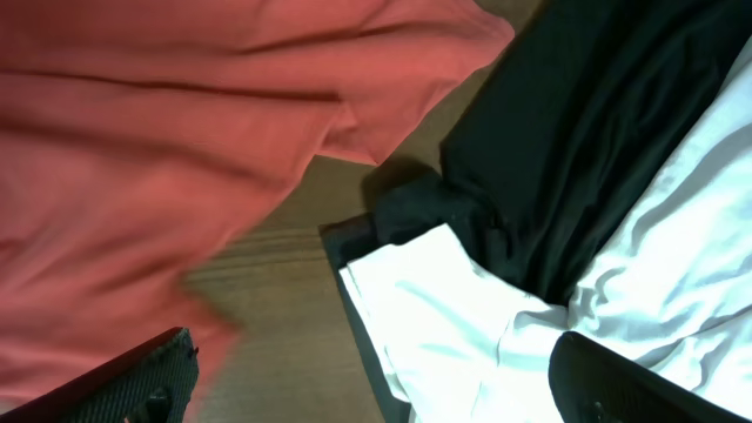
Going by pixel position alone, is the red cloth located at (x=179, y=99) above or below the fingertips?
Above.
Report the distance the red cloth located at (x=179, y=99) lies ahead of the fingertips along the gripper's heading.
Approximately 24.1 centimetres.
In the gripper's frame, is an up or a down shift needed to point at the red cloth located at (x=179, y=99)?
Up.
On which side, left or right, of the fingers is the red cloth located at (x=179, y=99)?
Left.
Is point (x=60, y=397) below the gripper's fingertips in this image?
Yes.
